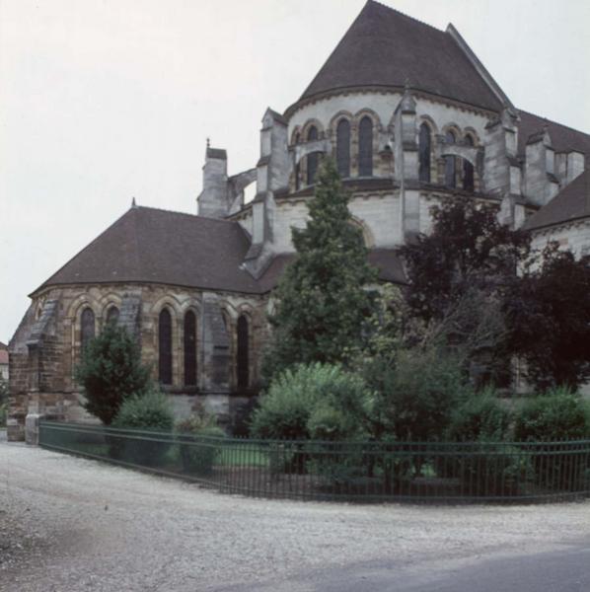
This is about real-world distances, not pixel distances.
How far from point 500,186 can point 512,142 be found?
2.29 metres

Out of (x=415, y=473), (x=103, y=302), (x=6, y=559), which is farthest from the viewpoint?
(x=103, y=302)

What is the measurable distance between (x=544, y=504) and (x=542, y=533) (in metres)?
3.32

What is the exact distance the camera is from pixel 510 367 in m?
27.2

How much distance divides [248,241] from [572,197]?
49.7 ft

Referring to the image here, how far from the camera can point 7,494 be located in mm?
14883

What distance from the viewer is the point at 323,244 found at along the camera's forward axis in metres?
28.8

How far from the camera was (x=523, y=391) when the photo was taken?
3088 cm

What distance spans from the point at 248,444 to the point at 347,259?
1399 cm

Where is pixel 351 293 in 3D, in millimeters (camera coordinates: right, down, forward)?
(1939, -84, 27781)

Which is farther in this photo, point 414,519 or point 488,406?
point 488,406

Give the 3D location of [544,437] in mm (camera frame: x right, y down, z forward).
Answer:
(4783, 2718, 15609)

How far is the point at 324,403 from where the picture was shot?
16078 millimetres

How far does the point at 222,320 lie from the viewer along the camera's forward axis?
34875 mm

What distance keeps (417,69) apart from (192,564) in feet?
118

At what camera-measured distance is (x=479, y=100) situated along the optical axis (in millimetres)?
41969

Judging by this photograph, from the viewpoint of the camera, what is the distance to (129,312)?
3238cm

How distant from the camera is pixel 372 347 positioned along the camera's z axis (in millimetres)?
25500

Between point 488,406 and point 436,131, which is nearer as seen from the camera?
point 488,406

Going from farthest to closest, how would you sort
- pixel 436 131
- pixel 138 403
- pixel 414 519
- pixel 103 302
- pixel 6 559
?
pixel 436 131
pixel 103 302
pixel 138 403
pixel 414 519
pixel 6 559

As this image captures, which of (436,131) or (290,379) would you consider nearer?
(290,379)

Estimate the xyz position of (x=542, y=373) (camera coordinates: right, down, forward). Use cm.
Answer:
(744, 233, 2448)

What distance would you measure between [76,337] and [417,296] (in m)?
15.2
